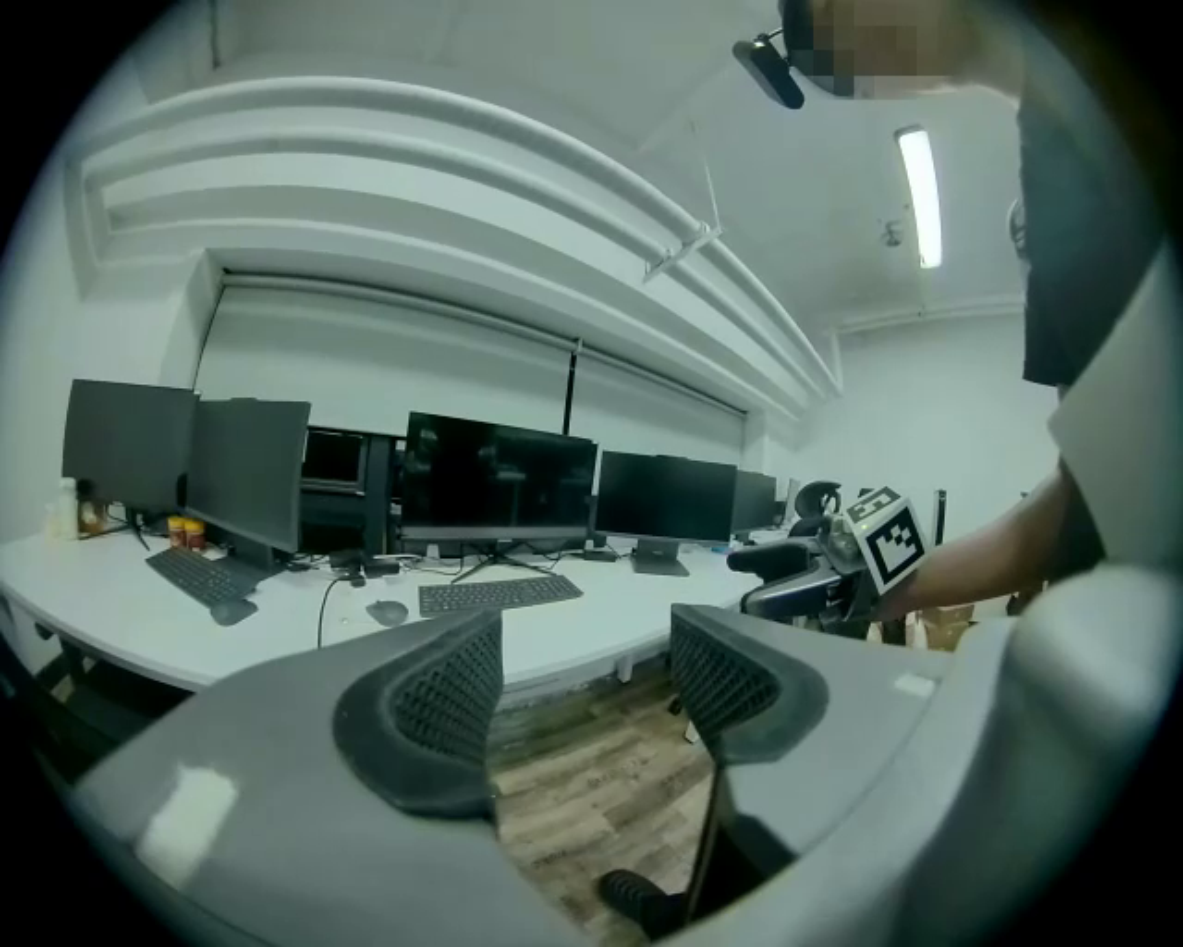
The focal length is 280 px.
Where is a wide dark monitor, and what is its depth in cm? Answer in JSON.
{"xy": [474, 481], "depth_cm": 78.7}
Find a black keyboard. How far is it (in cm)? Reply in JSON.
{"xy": [437, 600], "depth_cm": 57.8}
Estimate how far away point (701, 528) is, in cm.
103.2
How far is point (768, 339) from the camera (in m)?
1.47
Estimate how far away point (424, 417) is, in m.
0.69
